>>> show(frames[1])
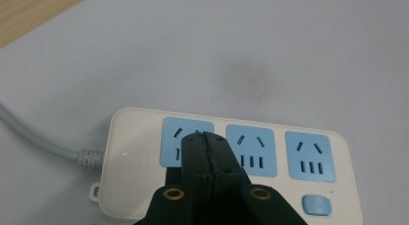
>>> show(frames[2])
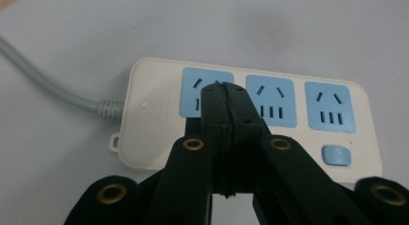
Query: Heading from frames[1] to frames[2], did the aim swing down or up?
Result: down
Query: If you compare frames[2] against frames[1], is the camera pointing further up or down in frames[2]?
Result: down
